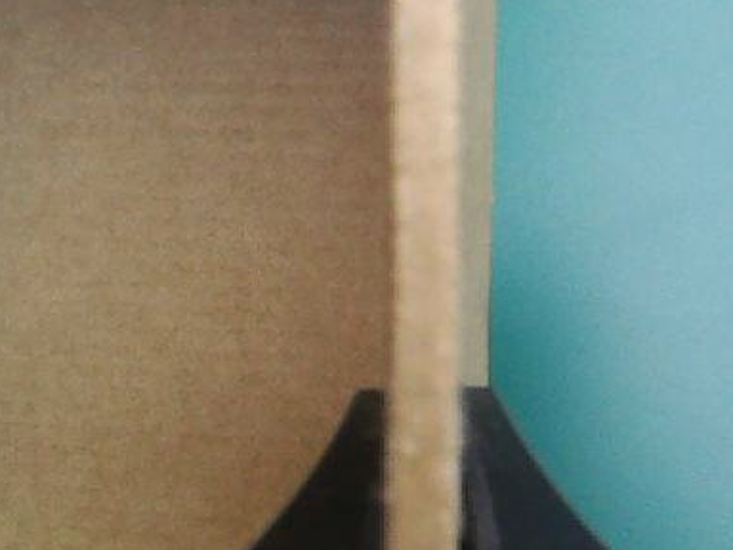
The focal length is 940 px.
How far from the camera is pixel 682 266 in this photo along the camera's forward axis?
29.2cm

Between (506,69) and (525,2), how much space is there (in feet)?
0.087

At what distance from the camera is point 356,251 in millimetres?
169

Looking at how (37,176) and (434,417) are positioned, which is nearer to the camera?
(434,417)

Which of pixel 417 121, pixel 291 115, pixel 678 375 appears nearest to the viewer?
pixel 417 121

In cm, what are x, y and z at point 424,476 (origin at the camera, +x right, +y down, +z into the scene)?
(0.5, 1.6, 7.8)

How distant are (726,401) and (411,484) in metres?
0.226

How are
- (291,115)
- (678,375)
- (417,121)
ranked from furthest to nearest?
(678,375) → (291,115) → (417,121)

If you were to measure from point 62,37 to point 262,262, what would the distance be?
55 millimetres

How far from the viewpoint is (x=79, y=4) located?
0.171 m

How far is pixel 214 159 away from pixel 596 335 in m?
0.163

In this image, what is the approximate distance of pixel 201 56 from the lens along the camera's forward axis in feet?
0.551

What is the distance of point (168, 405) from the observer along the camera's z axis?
18.0 centimetres

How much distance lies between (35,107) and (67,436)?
62mm

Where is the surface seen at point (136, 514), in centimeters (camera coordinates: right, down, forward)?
(-4.3, 4.5, 18.3)

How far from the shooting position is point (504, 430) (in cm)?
10.6

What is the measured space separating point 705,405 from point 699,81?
10.6 centimetres

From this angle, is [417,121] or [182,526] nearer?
[417,121]

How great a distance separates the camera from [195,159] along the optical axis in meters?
0.172

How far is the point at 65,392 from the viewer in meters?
0.185

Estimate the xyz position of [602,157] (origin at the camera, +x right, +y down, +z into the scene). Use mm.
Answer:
(78, -39, 308)

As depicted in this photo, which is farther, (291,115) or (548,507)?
(291,115)

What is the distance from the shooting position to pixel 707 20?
0.309m
